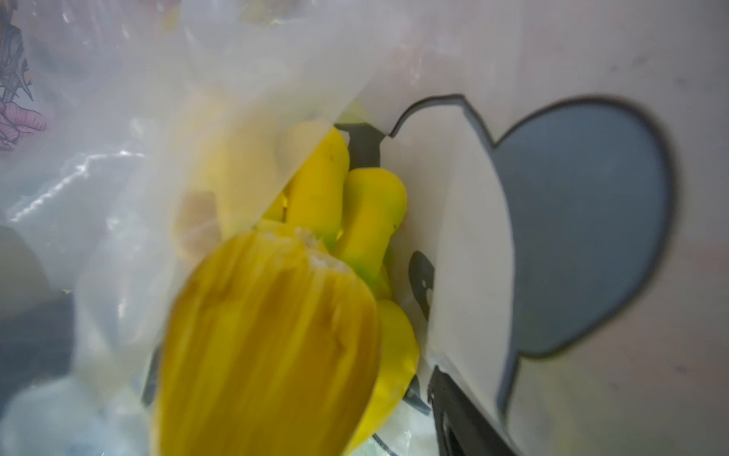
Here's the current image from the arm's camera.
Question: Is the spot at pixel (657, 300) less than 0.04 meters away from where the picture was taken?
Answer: Nope

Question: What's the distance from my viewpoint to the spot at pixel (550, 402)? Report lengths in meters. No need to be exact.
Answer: Roughly 0.09 meters

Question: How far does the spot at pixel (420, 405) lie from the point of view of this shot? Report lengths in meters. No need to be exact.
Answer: Roughly 0.13 meters

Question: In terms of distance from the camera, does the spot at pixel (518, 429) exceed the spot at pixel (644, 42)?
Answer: Yep

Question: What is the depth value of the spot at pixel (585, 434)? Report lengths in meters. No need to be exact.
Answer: Roughly 0.08 meters

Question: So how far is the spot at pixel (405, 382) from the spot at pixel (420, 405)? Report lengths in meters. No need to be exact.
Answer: Roughly 0.02 meters

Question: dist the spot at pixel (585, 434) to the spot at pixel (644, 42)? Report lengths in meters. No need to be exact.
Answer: Roughly 0.10 meters

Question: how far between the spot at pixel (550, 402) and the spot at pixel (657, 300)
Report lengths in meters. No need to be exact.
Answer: Roughly 0.04 meters

